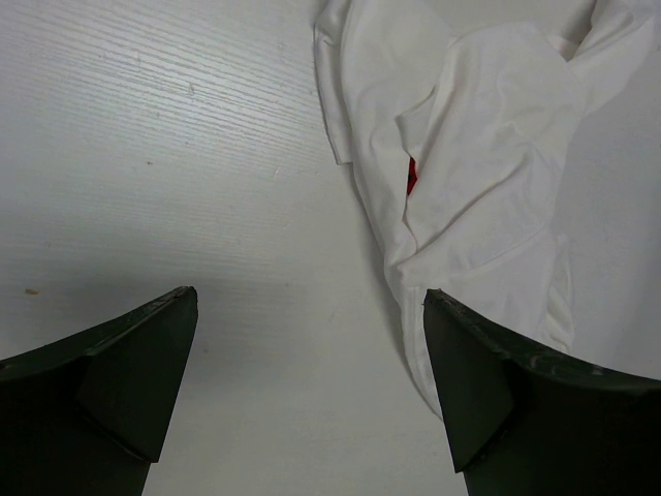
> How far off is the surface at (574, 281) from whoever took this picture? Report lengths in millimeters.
439 millimeters
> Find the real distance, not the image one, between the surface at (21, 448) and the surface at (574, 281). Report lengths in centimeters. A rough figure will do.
49 centimeters
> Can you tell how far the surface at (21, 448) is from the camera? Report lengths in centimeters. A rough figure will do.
7 centimeters
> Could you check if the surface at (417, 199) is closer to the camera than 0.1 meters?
no
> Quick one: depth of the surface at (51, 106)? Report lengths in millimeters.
218 millimeters
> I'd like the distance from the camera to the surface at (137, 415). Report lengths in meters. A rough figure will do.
0.10 meters
